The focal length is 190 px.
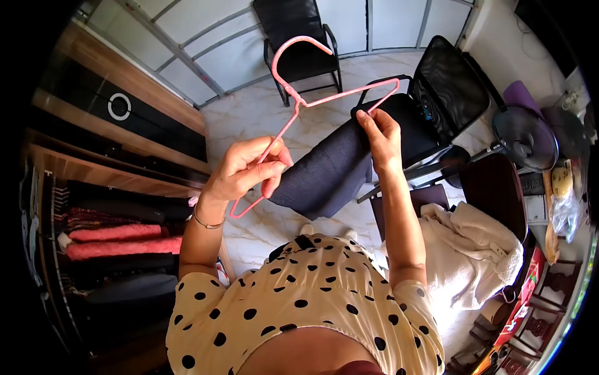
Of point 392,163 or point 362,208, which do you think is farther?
point 362,208

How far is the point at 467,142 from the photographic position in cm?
132.9

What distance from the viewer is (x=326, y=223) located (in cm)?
137.6

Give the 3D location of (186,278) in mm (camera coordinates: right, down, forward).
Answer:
(-217, 155, 252)

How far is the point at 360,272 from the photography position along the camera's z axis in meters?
0.319

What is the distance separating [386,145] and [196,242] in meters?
0.364

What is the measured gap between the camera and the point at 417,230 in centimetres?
32.6

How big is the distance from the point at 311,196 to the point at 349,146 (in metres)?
0.139

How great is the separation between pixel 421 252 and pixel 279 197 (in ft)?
0.995

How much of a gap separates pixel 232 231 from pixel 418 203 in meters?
1.463

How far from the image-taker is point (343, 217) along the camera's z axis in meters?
1.388

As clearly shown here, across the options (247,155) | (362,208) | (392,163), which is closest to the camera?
(247,155)

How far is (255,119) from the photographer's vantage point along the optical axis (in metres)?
1.699

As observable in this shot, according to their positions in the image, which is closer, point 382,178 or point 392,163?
point 392,163

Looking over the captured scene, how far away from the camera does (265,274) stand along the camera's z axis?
0.295m

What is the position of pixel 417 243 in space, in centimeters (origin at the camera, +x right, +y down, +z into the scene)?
(20.8, 10.6, 32.4)

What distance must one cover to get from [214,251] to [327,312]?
0.235 metres

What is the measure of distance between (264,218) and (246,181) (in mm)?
1355

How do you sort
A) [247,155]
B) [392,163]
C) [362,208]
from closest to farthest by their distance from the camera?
[247,155] → [392,163] → [362,208]

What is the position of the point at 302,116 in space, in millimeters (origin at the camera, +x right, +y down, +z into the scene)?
(-80, -622, 1562)

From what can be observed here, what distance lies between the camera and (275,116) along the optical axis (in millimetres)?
1665

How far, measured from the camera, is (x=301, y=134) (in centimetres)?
160.2
